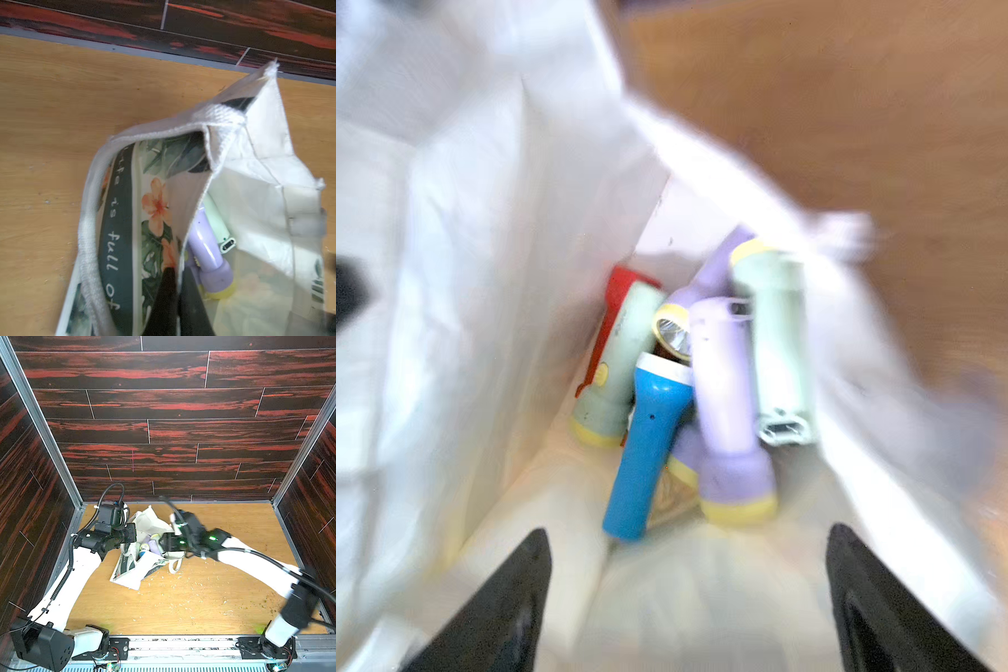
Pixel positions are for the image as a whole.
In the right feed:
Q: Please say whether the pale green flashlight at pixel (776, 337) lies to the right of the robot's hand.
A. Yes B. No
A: A. Yes
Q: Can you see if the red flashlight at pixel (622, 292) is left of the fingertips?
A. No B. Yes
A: B. Yes
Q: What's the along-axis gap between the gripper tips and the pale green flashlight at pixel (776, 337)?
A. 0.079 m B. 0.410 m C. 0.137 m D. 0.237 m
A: C. 0.137 m
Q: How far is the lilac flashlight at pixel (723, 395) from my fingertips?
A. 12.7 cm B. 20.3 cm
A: A. 12.7 cm
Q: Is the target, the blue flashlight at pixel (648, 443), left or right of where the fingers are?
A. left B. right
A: A. left
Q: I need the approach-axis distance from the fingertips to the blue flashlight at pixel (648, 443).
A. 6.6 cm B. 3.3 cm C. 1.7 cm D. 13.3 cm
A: D. 13.3 cm
